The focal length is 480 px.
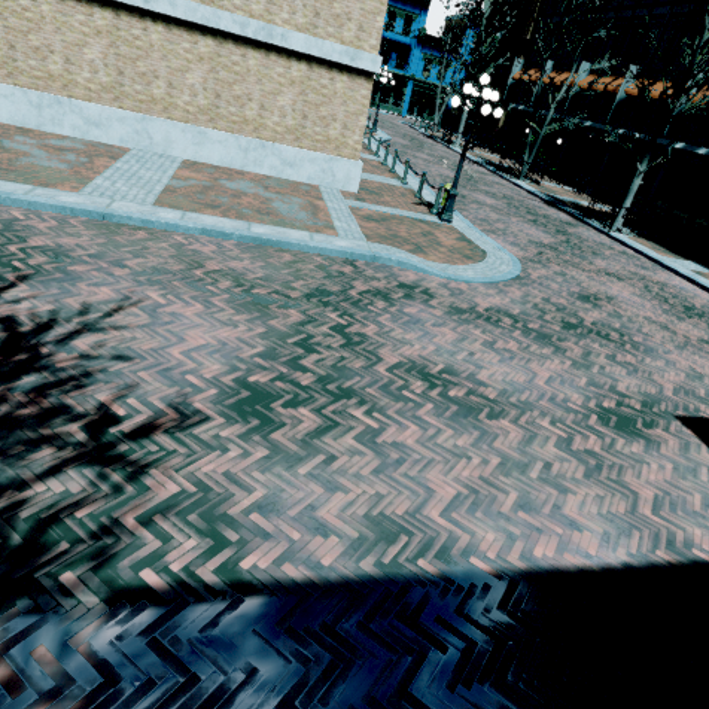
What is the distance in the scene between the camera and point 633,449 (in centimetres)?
585

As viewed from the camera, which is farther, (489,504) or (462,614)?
(489,504)

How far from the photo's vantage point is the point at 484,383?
21.7ft

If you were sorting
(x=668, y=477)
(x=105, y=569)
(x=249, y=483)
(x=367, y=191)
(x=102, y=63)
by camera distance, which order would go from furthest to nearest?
(x=367, y=191) > (x=102, y=63) > (x=668, y=477) > (x=249, y=483) > (x=105, y=569)

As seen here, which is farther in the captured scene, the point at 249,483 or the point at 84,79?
the point at 84,79

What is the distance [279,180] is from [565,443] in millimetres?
11579

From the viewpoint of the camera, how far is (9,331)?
5.55 m

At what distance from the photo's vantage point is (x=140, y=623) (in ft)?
9.83

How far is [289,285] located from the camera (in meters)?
8.25

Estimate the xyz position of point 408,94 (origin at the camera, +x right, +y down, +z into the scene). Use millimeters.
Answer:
(6443, -29342, 57110)

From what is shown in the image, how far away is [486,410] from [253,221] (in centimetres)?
685

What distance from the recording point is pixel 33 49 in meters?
12.7

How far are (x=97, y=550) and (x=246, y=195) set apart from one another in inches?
402

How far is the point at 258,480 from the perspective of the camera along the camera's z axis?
4.25 m

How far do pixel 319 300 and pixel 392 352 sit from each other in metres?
1.77

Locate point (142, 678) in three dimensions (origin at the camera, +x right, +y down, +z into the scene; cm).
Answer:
(-124, 191, 272)

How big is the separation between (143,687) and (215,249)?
7.44m

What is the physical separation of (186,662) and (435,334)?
19.2 ft

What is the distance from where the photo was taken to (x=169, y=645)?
2.90 meters

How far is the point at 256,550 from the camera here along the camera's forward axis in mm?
3610

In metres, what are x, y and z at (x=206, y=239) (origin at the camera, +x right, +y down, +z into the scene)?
(-2.73, -2.10, 9.34)

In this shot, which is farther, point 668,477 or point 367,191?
point 367,191

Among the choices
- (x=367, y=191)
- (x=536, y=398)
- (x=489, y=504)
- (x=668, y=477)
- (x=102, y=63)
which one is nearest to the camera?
(x=489, y=504)
